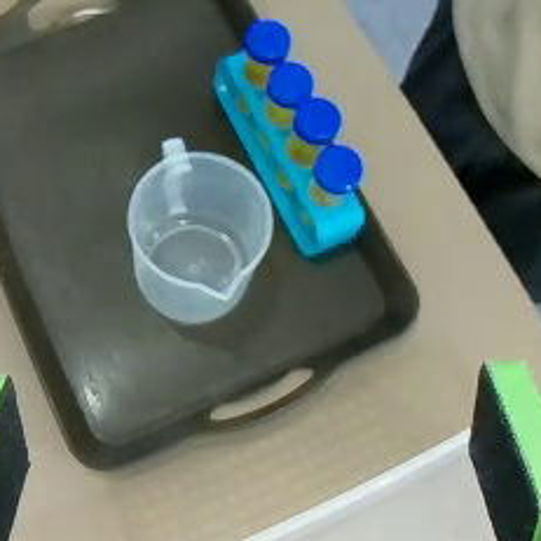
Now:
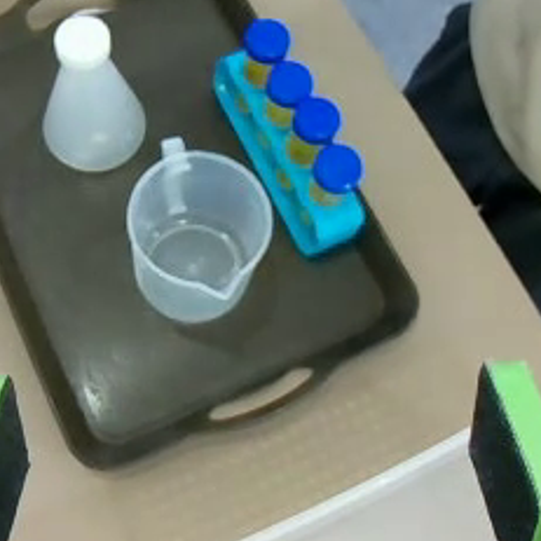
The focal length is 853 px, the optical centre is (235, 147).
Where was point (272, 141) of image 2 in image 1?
[273, 142]
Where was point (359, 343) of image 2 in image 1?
[359, 343]
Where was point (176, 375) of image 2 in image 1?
[177, 376]
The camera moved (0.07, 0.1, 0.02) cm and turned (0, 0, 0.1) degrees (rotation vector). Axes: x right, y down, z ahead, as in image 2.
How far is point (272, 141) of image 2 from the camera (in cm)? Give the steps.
Same point in image 1: (273, 142)
Lens distortion: small
Corrected for the turn = (273, 142) rotated by (0, 0, -0.1) degrees = (273, 142)
Shift in x = 273 - 272 = 1 px, too small to triangulate
Estimated depth ≈ 64.8 cm
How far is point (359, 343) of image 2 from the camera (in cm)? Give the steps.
Same point in image 1: (359, 343)
Lens distortion: too large to triangulate
Estimated depth ≈ 63.4 cm
